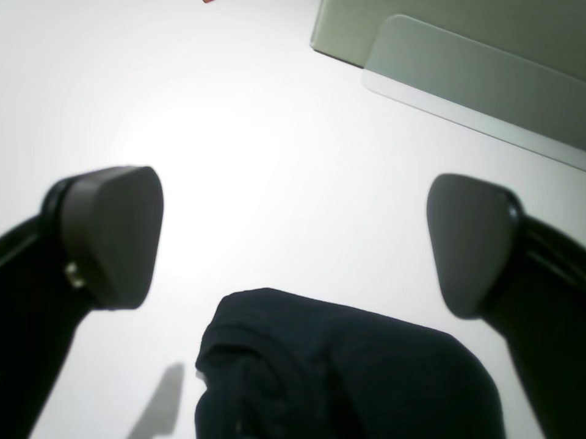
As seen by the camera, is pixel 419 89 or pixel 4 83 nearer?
pixel 4 83

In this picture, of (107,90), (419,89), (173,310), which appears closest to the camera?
(173,310)

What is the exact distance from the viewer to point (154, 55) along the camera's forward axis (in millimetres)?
441

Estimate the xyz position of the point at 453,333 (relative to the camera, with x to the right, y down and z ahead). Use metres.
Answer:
(0.157, 0.112, 0.327)

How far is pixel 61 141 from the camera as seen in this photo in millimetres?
341

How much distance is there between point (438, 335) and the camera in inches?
11.99

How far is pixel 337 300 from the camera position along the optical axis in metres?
0.319

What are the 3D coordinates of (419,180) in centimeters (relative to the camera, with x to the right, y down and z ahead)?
(16.1, -5.0, 42.9)

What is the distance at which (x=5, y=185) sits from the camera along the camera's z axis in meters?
0.303

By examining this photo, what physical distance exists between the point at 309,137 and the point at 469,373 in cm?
30.3

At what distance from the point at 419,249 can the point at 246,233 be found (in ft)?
0.626

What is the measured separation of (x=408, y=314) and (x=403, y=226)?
4.04 inches

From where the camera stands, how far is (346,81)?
1.670 feet

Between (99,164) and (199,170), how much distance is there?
0.324 feet

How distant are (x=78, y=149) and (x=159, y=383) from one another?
24.6 cm

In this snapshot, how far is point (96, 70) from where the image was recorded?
40.4 cm

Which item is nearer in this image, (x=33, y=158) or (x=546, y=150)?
(x=33, y=158)

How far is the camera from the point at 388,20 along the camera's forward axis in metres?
0.493

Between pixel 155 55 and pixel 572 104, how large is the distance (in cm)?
62.2

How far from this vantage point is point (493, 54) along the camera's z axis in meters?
0.493

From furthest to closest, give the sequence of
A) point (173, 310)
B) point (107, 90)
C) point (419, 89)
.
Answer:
point (419, 89) → point (107, 90) → point (173, 310)

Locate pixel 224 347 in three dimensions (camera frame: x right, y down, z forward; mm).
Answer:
(-50, 93, 243)

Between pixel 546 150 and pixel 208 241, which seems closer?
pixel 208 241
